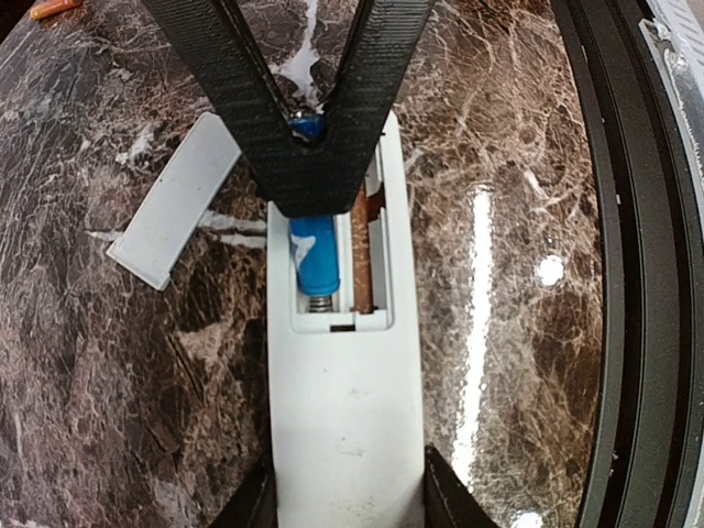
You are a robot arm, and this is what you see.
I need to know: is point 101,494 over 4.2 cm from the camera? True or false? True.
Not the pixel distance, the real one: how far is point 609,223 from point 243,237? Approx. 12.5 cm.
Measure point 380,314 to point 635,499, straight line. Approx. 11.7 cm.
